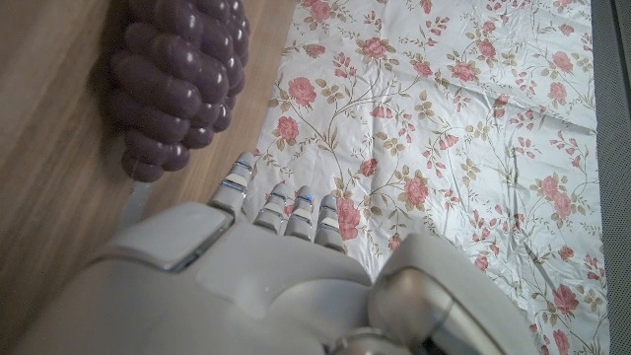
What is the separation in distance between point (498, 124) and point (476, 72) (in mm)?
137

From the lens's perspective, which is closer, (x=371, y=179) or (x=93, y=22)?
(x=93, y=22)

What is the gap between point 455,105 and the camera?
0.547 metres

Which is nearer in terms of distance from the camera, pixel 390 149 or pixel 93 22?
pixel 93 22

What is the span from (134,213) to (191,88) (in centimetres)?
9.9

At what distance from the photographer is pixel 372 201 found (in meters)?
0.480

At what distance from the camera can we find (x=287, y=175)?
0.458m

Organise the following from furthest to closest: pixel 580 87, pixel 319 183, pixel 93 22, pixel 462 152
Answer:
pixel 580 87 → pixel 462 152 → pixel 319 183 → pixel 93 22

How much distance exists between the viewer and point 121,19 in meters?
0.115

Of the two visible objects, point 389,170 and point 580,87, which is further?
point 580,87

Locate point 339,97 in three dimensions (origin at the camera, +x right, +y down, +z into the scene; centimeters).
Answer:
(4.6, -18.7, 50.4)

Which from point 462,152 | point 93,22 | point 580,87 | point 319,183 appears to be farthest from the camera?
point 580,87

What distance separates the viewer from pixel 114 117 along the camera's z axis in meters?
0.117

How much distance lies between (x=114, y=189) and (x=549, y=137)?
2.806ft

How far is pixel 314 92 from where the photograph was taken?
1.629 feet

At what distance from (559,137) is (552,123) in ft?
0.126

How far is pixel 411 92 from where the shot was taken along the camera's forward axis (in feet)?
1.749

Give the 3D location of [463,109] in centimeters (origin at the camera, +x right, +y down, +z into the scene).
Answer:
(36.1, -17.3, 55.0)

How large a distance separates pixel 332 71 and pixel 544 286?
65.9 centimetres

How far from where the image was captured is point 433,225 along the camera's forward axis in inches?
18.70

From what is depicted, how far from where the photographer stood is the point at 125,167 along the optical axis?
12.2 centimetres

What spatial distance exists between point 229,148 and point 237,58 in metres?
0.181

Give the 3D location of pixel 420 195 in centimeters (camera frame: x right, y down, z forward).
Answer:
(22.5, 2.3, 48.9)
